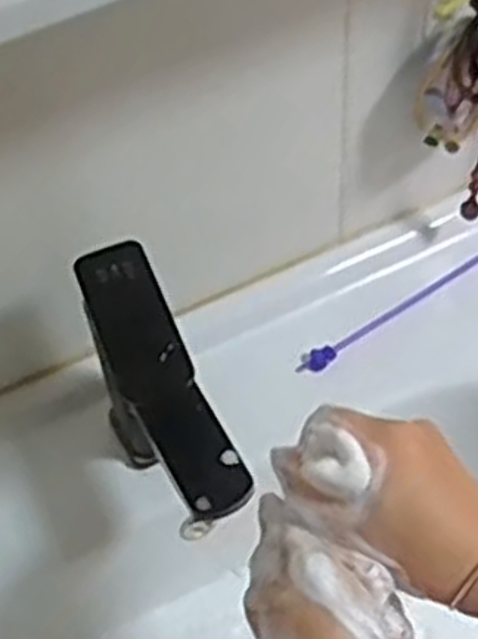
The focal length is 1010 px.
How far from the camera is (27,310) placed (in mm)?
687

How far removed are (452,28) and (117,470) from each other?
366mm

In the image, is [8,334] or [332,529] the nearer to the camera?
[332,529]

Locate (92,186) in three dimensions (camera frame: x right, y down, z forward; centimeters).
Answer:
(-10.0, -9.0, 68.7)

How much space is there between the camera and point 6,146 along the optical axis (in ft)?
2.16

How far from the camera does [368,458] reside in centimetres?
44.0

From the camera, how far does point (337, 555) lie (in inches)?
17.36

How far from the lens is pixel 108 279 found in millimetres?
569

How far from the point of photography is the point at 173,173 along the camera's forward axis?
0.71 m

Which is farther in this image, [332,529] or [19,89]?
[19,89]

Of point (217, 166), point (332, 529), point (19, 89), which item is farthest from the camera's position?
point (217, 166)

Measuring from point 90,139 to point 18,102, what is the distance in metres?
0.05

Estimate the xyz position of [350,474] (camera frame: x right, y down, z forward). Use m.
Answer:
(0.048, 0.067, 0.435)

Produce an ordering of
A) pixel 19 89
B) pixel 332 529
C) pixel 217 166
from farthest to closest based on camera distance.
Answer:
1. pixel 217 166
2. pixel 19 89
3. pixel 332 529

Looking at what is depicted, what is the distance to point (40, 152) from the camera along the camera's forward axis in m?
0.67

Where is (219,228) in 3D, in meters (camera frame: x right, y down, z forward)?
(-0.015, -0.066, 0.733)

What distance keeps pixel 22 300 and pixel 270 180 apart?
0.667 ft

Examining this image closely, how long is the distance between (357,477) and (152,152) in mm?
343

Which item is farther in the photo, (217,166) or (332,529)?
(217,166)

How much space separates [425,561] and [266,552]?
2.91 inches

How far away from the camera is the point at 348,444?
438 millimetres

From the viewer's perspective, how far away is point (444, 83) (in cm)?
65.4

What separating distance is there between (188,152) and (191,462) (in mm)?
250
